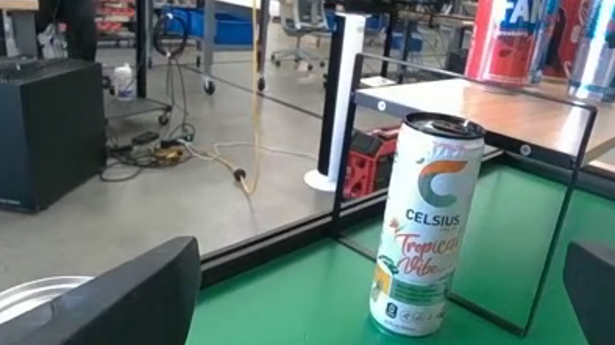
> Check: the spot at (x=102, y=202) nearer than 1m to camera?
No
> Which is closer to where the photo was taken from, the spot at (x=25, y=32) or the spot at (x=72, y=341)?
spot at (x=72, y=341)
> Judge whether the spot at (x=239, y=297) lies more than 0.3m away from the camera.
Yes
